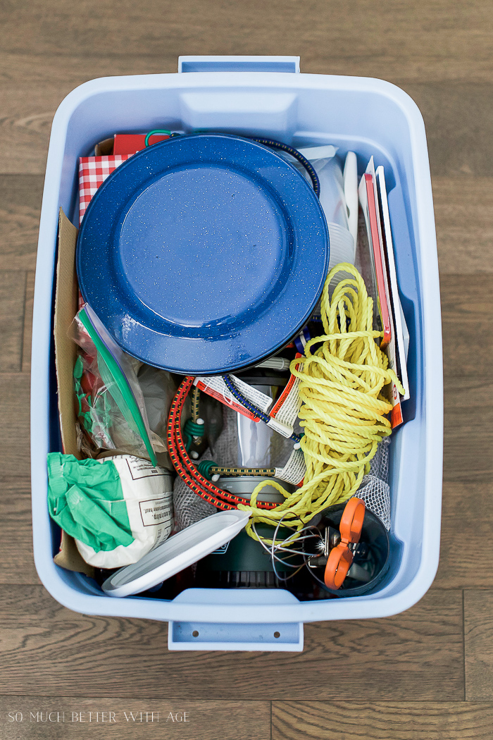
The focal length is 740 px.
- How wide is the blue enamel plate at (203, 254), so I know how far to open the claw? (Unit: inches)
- The blue enamel plate at (203, 254): about 10.4 in.
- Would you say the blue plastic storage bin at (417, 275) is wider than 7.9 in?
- yep
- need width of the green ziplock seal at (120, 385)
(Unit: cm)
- About 1.2 cm across.
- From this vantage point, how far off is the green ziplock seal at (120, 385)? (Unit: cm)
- That's 75.1 cm.
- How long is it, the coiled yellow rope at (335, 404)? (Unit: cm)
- 27.3 cm or so.
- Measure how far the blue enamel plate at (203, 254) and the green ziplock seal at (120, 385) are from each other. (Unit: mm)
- Close to 161 mm.
